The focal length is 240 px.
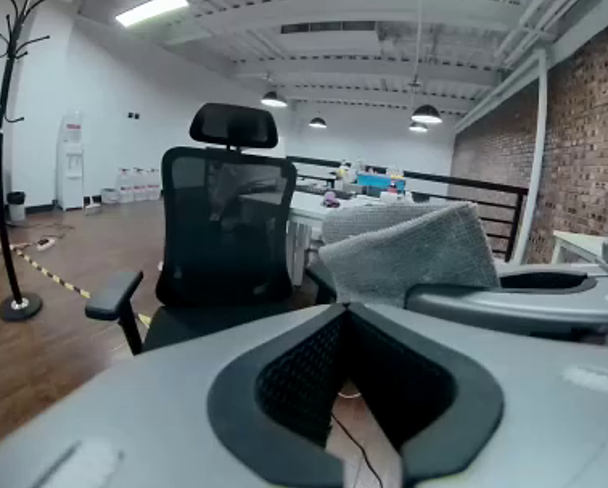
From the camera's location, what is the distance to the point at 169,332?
0.68 metres

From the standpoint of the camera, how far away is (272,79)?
14.869 ft

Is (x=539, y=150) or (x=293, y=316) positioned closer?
(x=293, y=316)

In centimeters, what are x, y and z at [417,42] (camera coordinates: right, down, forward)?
(134.2, -241.5, 208.4)

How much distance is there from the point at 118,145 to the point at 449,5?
15.797 feet

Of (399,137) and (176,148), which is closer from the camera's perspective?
(176,148)

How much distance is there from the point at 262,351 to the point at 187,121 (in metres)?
5.09

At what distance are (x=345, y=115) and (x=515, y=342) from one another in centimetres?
558.4

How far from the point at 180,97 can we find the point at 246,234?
436.1 cm

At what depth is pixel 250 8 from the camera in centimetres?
228.5

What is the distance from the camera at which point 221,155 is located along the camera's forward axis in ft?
2.95

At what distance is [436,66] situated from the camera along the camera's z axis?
9.882ft

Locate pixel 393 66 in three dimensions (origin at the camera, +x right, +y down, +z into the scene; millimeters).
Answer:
(1516, -3068, 3309)

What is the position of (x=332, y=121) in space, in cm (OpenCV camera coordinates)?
(58.2, -270.1, 488.7)

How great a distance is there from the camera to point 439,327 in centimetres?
8.3

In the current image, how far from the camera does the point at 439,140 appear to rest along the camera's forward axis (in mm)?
4445

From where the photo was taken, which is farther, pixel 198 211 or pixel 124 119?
pixel 124 119

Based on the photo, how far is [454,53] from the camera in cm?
242.4

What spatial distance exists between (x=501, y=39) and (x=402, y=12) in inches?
60.66

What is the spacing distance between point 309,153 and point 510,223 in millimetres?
4199

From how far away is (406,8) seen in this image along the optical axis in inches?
64.81

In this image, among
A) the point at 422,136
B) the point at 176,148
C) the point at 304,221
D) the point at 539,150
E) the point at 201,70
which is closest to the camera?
the point at 176,148

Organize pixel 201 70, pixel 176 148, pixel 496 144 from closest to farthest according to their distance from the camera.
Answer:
pixel 176 148, pixel 496 144, pixel 201 70
